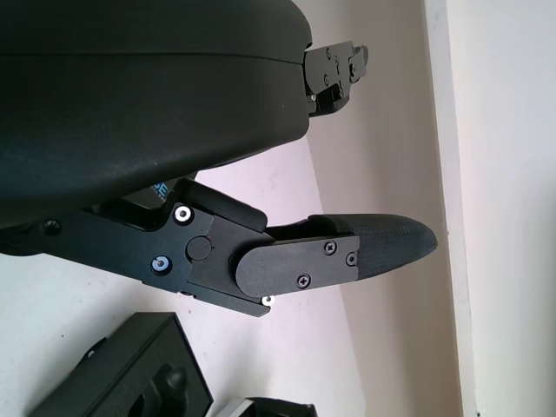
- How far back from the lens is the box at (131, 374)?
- 18.8 centimeters
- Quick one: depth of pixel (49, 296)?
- 18.8 centimeters
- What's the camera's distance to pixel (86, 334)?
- 20.6 centimeters
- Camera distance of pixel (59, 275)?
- 19.4 centimeters
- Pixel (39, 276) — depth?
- 18.4 centimeters
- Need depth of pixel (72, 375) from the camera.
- 19.0 centimeters
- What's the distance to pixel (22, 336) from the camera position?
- 17.3 centimeters
